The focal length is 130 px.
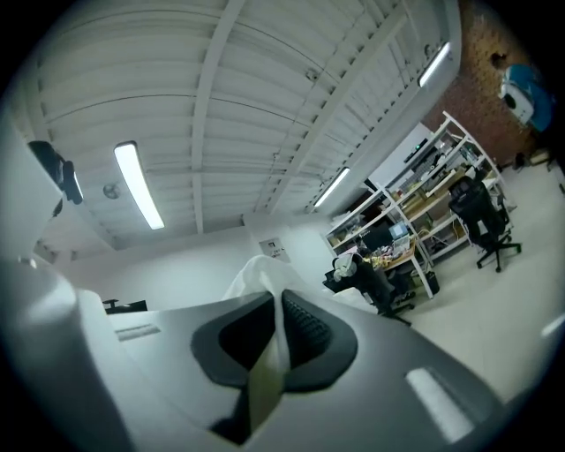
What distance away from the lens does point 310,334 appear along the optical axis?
7.4cm
